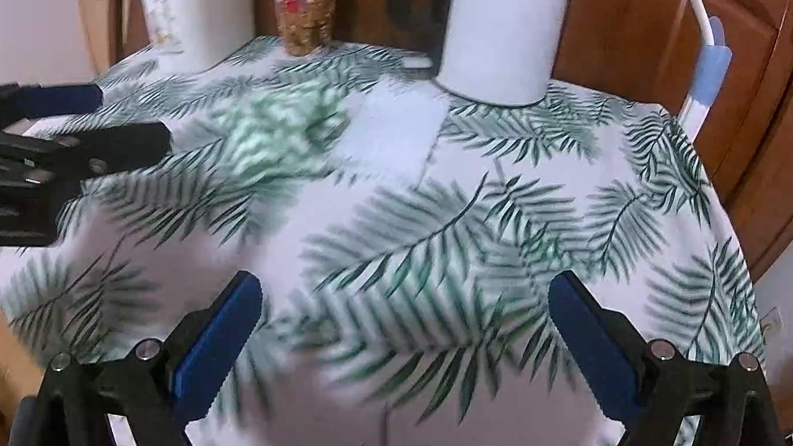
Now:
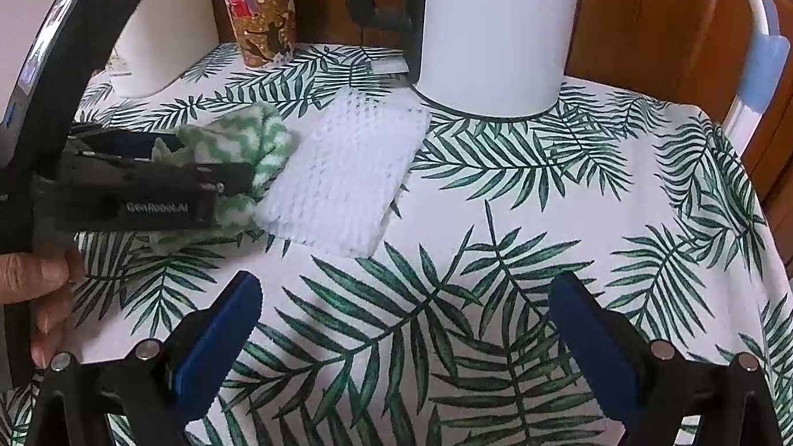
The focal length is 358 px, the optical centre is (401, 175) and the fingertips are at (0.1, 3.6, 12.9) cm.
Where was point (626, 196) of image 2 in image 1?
[597, 162]
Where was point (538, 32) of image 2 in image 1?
[533, 42]
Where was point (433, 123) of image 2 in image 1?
[452, 106]
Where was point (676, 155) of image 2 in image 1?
[638, 138]
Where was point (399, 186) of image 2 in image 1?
[430, 146]
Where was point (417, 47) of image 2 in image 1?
[440, 49]
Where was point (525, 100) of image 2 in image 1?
[521, 93]
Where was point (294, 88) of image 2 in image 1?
[335, 75]
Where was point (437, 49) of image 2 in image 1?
[456, 51]
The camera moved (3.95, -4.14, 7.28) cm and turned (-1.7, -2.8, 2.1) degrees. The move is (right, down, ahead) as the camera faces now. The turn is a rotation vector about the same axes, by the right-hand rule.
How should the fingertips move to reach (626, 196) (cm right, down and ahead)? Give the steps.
Match in image 1: (597, 162)
Lens distortion: too large to triangulate
Depth ≈ 20.9 cm
Right of the camera ≈ 15.3 cm
Down from the camera ≈ 1.4 cm
Offset = (right, down, depth) − fingertips = (15.3, 1.4, 20.9) − (0.1, 3.6, 12.9) = (15.2, -2.2, 8.0) cm
Would closing now pinch that exact spot? no
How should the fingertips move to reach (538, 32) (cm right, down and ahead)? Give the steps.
Match in image 1: (533, 42)
Lens distortion: too large to triangulate
Depth ≈ 22.6 cm
Right of the camera ≈ 9.7 cm
Down from the camera ≈ -10.1 cm
Offset = (right, down, depth) − fingertips = (9.7, -10.1, 22.6) − (0.1, 3.6, 12.9) = (9.6, -13.7, 9.7) cm
Would closing now pinch that exact spot? no
